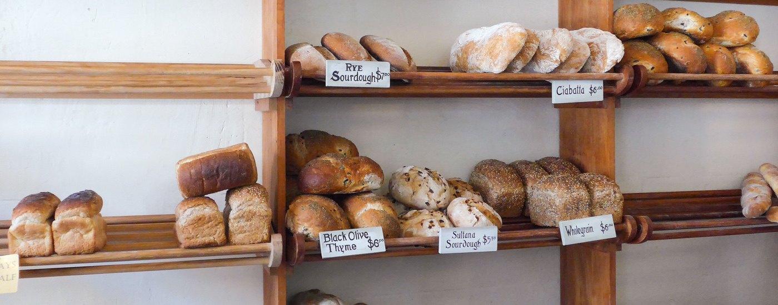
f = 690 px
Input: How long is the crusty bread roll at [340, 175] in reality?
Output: It comes to about 0.20 m.
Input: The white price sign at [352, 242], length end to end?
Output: It measures roughly 0.14 m.
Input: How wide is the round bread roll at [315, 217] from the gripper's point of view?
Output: Roughly 0.14 m.
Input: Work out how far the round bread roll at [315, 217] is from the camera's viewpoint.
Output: The round bread roll at [315, 217] sits about 1.54 m away.
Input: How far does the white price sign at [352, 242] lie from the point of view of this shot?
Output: 1.53 m, roughly.
